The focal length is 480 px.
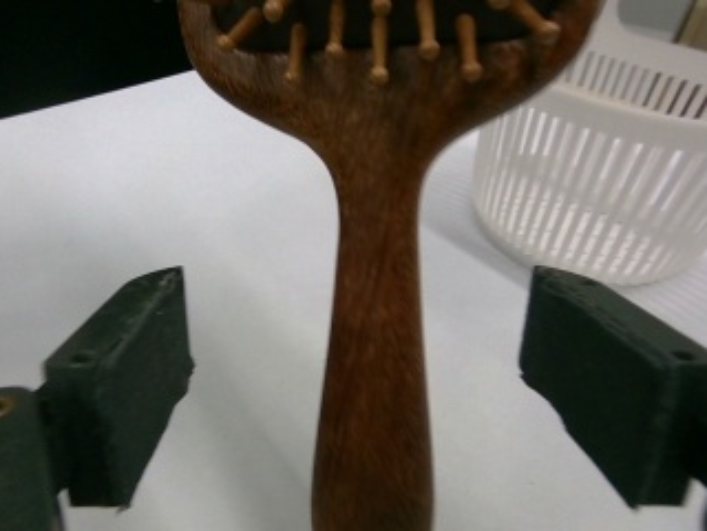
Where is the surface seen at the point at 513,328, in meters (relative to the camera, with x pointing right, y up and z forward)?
(0.077, -0.031, 0.240)

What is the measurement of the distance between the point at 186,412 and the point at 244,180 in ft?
0.604

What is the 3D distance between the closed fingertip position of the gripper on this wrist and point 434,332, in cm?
13.2

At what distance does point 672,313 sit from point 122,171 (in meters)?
0.353

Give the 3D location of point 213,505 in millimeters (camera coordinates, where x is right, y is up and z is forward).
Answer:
(-51, -88, 171)

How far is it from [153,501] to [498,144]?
230 mm

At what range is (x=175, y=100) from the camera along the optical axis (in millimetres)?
434

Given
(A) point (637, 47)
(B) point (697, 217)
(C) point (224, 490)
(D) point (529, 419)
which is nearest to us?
(C) point (224, 490)

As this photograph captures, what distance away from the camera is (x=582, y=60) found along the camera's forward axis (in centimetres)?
29.4

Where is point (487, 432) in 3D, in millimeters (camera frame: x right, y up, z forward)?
(53, -67, 198)

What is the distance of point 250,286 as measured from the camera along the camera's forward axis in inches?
10.09

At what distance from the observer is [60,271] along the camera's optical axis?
260mm

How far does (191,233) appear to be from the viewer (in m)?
0.288

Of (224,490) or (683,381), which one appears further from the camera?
(224,490)

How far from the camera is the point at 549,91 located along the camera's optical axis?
0.733 feet

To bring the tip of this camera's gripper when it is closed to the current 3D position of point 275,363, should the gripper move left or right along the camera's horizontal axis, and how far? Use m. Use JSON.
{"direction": "left", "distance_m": 0.036}

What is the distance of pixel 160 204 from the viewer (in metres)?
0.310

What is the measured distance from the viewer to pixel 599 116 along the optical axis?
0.686 ft

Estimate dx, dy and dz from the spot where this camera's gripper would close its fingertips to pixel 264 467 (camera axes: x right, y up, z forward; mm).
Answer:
(-34, -71, 69)

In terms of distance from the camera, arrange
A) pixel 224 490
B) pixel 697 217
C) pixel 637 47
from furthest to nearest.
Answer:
pixel 637 47 > pixel 697 217 > pixel 224 490

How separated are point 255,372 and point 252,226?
0.360 feet

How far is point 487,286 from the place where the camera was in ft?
0.858

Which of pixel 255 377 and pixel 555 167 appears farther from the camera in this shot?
pixel 555 167

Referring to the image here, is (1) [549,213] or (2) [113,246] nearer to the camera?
(1) [549,213]

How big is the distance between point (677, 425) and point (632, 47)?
0.883 feet

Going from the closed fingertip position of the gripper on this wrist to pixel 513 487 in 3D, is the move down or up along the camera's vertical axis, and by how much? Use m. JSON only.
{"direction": "down", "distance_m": 0.076}
